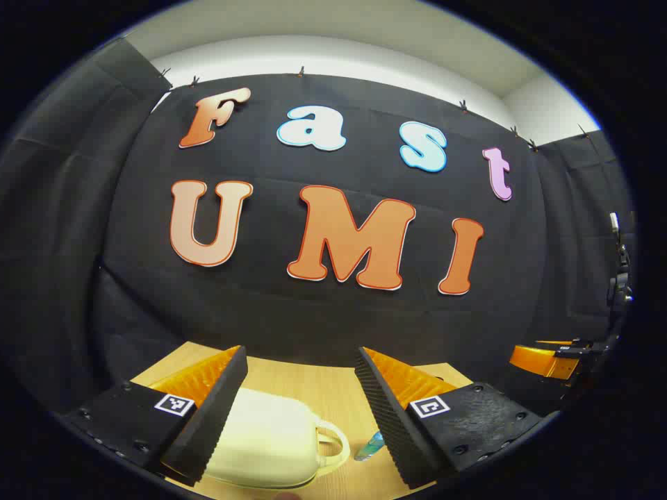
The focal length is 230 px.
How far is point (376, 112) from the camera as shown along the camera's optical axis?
74.0 centimetres

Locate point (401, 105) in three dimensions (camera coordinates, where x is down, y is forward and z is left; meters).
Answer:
(-0.715, 0.754, -0.327)

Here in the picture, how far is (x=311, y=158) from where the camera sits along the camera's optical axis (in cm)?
71.2

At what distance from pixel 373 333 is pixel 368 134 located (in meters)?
0.845

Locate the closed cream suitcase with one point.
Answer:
(269,441)

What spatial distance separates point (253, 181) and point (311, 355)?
29.26 inches

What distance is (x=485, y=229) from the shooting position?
813mm

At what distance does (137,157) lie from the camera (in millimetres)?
623

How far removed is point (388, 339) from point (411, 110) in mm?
1091

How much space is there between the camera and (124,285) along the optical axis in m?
0.602

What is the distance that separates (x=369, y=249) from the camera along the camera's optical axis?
0.734 metres

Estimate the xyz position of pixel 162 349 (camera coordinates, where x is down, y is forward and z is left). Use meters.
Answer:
(0.474, 0.624, 0.689)

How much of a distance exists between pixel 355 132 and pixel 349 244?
0.478m

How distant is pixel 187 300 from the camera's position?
26.12 inches

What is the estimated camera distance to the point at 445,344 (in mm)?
819
